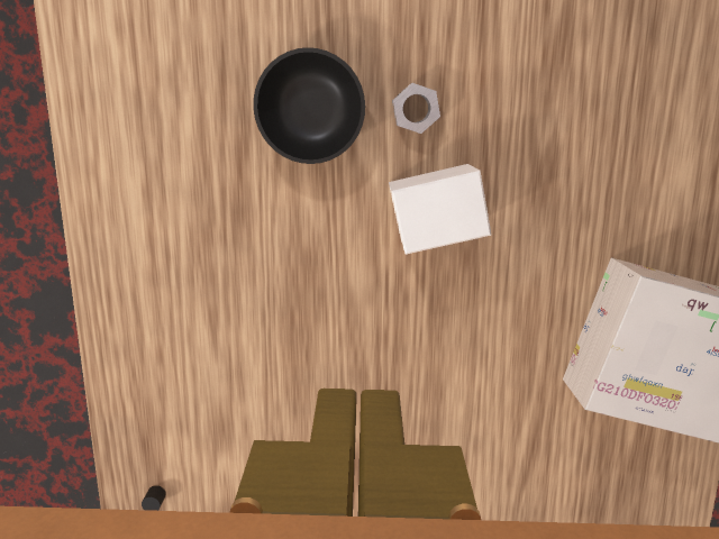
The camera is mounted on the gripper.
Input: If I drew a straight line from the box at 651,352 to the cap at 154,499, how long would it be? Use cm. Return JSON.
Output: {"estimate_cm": 43.5}
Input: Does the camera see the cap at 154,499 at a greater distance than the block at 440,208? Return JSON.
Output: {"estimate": true}
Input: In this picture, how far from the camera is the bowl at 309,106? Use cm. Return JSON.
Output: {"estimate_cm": 44.1}
